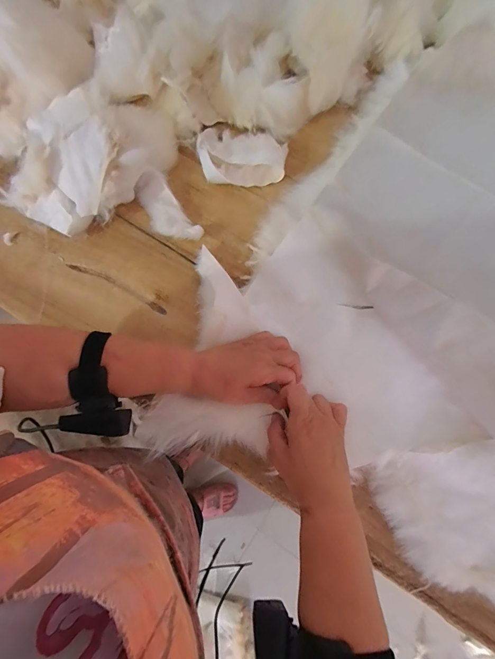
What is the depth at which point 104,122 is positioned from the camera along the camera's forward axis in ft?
1.44

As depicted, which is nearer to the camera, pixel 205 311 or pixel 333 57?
pixel 205 311

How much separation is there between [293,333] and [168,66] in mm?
434

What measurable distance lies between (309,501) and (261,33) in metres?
0.68

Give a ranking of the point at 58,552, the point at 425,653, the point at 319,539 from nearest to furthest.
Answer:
the point at 58,552, the point at 319,539, the point at 425,653

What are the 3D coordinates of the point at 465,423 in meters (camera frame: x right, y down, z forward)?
(0.276, 0.119, 0.395)

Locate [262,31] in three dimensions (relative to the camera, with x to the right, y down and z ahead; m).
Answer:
(0.023, -0.476, 0.497)

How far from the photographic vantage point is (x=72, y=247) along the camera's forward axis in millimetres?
472

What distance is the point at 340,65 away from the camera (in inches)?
19.23

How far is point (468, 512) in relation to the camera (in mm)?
372

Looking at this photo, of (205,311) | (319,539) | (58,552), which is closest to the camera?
(58,552)

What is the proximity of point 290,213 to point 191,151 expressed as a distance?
0.20m

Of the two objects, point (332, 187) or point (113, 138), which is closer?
point (113, 138)

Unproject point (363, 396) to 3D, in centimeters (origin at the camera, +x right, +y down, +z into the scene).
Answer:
(15.1, 8.8, 40.6)

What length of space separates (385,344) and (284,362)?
0.453ft

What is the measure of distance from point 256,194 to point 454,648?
1496 mm

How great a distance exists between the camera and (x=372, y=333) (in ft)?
1.38

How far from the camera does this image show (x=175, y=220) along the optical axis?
0.47m

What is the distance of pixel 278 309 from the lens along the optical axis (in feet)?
1.44

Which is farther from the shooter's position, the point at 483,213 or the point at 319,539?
the point at 483,213

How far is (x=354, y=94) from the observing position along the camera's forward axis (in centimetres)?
52.8

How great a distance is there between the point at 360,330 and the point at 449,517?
245 millimetres

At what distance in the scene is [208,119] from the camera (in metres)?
0.53
